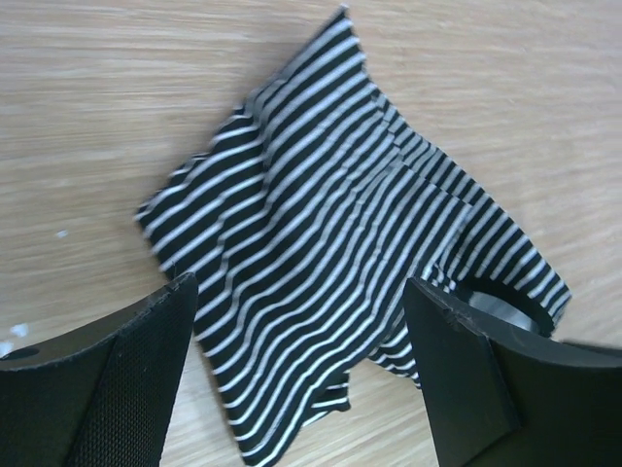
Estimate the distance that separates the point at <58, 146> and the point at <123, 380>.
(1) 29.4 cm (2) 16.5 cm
(2) 16.5 cm

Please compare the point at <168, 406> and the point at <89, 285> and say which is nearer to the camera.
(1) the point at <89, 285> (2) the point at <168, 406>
(2) the point at <168, 406>

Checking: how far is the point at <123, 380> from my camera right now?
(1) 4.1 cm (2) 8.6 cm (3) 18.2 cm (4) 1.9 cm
(2) 8.6 cm

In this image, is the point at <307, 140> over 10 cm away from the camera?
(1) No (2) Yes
(2) Yes

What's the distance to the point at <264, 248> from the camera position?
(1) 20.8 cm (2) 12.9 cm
(1) 20.8 cm

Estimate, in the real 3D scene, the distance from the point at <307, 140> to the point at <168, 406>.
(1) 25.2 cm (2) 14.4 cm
(2) 14.4 cm

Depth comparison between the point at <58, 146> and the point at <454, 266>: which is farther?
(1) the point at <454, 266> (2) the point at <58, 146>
(1) the point at <454, 266>

